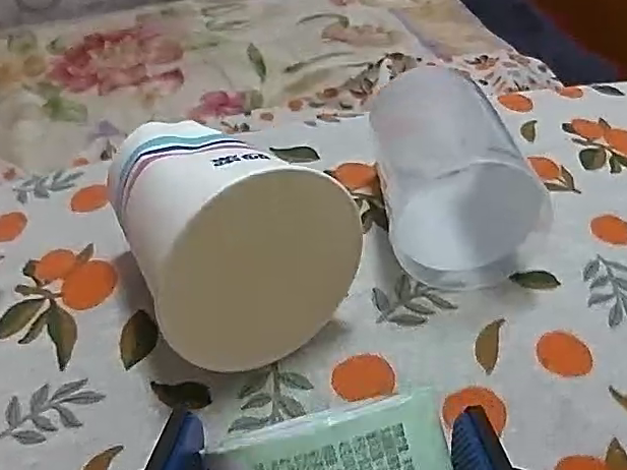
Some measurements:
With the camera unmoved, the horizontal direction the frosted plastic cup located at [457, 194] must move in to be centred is left.
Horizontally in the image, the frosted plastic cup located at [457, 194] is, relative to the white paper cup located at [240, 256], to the right.
